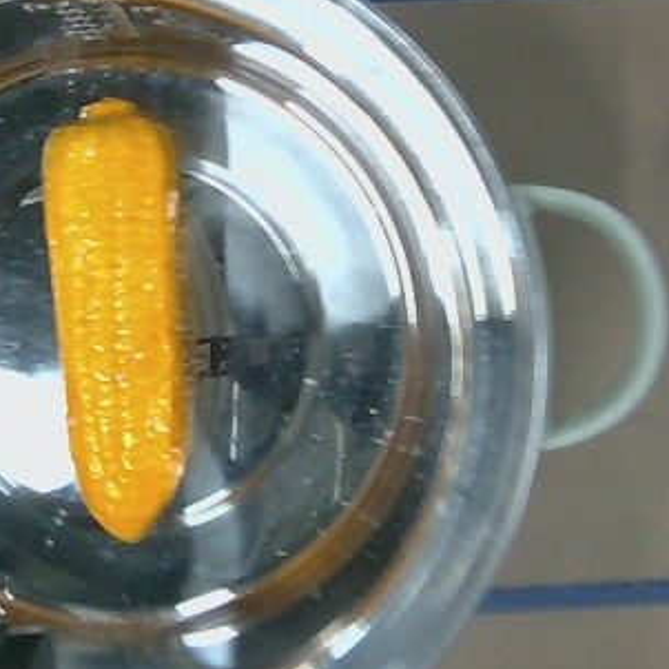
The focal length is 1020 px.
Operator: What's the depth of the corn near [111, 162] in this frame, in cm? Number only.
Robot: 30
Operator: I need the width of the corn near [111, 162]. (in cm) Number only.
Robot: 4
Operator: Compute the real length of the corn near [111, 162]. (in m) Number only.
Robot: 0.13
